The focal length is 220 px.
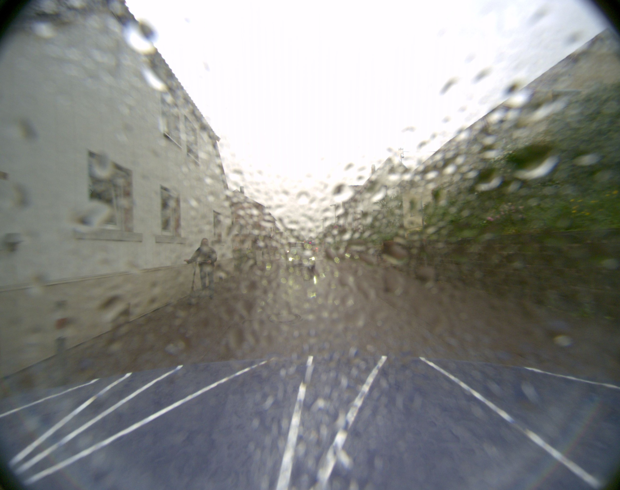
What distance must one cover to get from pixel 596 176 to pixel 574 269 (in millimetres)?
2378

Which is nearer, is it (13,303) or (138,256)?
(13,303)

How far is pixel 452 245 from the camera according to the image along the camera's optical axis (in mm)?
6925

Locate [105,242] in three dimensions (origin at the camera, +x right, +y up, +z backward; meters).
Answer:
(-3.60, 0.09, -3.81)

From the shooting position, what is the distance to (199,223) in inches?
299

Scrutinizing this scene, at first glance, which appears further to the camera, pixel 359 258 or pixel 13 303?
pixel 359 258

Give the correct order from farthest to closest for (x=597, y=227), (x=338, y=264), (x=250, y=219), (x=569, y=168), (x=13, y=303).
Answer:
(x=250, y=219)
(x=338, y=264)
(x=569, y=168)
(x=597, y=227)
(x=13, y=303)

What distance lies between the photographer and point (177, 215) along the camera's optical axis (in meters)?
6.24

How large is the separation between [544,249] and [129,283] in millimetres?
8173

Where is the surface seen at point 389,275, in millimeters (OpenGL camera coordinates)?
(3651, -1283, -10156)

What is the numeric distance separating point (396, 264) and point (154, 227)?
9.75 m

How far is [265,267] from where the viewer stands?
16384 millimetres

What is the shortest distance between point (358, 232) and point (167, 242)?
2190cm

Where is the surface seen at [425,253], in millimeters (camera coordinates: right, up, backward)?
(4164, -216, -7937)

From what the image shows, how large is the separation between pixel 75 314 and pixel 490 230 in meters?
9.91

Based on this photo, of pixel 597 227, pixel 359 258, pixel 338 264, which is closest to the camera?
pixel 597 227

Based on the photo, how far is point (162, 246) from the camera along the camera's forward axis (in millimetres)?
5437

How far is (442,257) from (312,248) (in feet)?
109

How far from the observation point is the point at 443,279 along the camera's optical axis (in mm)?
7235

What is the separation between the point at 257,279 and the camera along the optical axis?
35.1 ft

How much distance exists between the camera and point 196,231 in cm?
747

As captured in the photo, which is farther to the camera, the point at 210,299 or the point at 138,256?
the point at 210,299

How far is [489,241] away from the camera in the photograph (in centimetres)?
610
